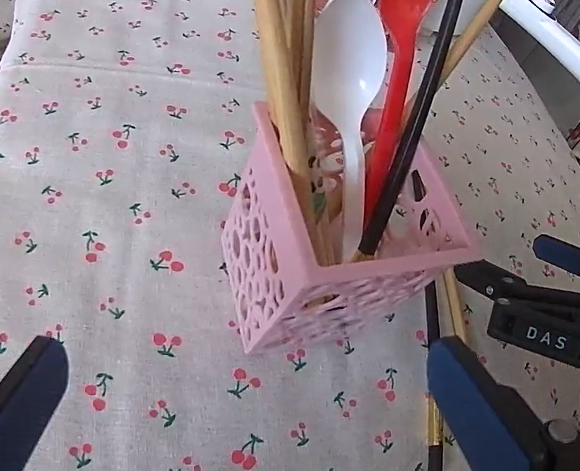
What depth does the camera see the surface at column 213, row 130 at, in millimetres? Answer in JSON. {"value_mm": 272}
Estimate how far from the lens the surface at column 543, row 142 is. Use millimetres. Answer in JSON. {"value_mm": 420}
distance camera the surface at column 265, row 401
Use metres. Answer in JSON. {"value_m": 0.199}
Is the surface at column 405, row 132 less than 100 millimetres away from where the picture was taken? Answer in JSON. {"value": false}
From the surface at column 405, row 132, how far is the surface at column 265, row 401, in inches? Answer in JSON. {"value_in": 5.5}
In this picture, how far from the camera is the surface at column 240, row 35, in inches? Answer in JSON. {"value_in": 13.1}
